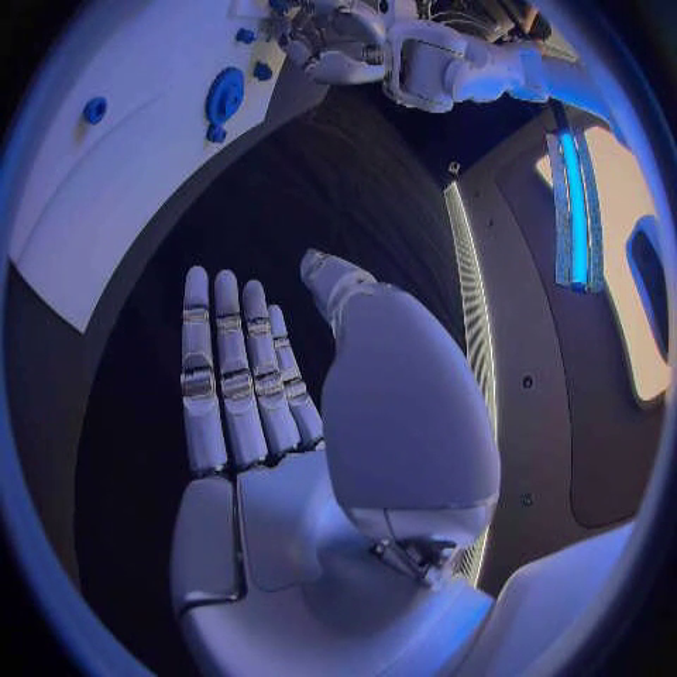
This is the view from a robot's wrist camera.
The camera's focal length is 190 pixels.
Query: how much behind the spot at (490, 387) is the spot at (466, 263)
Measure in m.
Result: 0.456
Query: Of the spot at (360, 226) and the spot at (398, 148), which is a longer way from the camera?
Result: spot at (398, 148)
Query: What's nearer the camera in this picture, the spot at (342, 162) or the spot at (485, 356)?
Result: spot at (342, 162)
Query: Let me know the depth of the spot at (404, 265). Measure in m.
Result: 1.109
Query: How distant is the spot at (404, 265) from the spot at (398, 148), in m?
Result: 1.425
